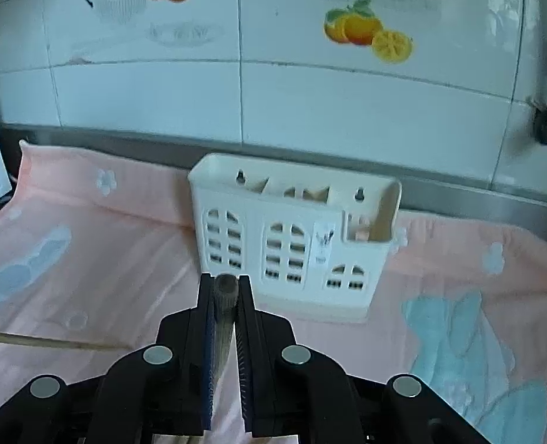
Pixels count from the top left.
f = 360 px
At which pixel can you see the white plastic utensil holder, and how far away, in cm?
(x=294, y=234), 32 centimeters

Locate the counter with one point.
(x=515, y=201)

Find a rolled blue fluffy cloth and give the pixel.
Not in this picture

